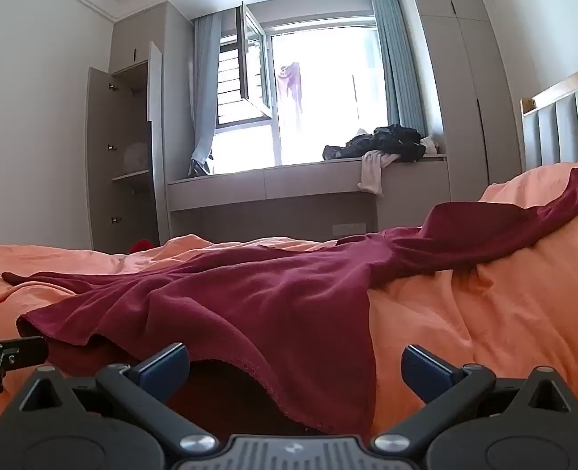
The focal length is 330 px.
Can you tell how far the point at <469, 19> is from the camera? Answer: 170.6 cm
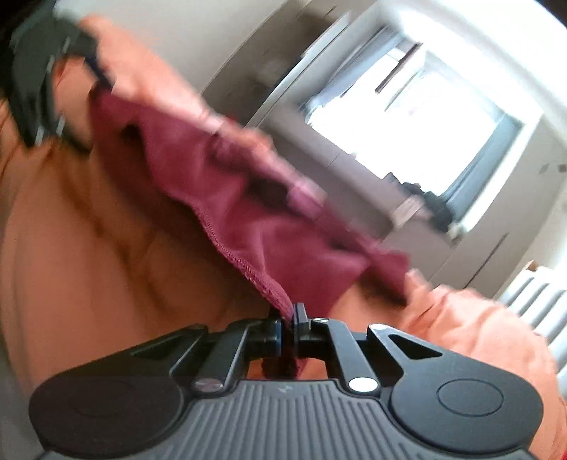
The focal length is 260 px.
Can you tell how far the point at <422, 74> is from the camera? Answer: 208.4 cm
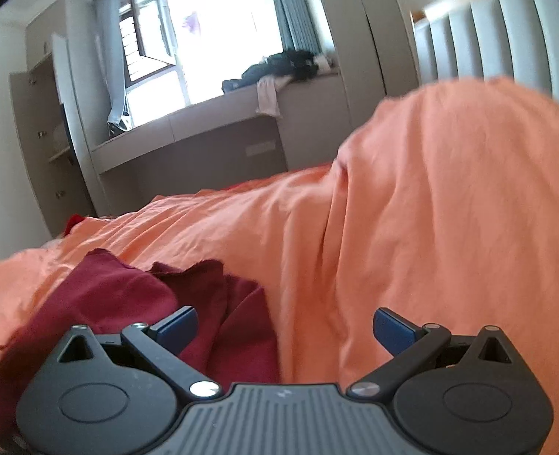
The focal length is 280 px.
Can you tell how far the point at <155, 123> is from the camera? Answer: 164.2 cm
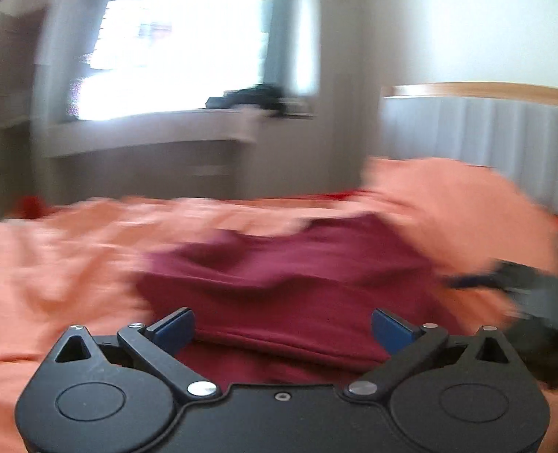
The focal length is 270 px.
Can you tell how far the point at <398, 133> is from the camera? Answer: 146.0 cm
